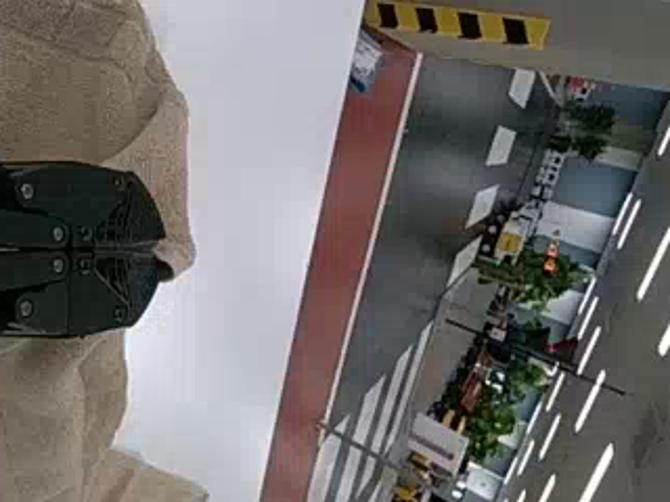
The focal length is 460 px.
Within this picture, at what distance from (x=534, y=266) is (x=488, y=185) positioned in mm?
2736

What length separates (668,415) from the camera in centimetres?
480.1

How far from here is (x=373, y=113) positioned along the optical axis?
2626 millimetres

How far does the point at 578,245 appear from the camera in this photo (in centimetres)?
1220.5

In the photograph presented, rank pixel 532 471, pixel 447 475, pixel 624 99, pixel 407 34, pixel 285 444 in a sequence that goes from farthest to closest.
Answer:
pixel 624 99, pixel 532 471, pixel 447 475, pixel 285 444, pixel 407 34

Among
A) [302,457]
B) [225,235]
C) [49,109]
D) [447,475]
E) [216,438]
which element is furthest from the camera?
[447,475]

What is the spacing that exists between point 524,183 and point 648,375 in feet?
18.921

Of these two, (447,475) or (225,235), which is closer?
(225,235)

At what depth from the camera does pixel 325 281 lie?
282.7 centimetres

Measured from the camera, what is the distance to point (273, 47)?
40.4 centimetres

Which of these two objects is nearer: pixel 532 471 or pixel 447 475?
pixel 447 475

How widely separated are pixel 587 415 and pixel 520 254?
3.203m

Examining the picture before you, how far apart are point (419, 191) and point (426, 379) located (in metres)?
4.521

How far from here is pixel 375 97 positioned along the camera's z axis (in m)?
2.585

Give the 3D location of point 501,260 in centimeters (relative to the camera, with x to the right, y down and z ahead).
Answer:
(322.8, 18.2, 894.5)

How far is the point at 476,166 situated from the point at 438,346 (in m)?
3.148

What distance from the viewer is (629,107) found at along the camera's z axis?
471.64 inches

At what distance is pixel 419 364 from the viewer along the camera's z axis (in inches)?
268.20

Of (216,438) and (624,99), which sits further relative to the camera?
(624,99)

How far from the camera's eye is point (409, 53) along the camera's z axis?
9.170 feet

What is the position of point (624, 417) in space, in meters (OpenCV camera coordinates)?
(3.839, 2.208, 6.125)

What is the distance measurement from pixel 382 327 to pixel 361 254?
1.384 m

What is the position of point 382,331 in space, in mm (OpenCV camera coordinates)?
(453, 782, 4434)
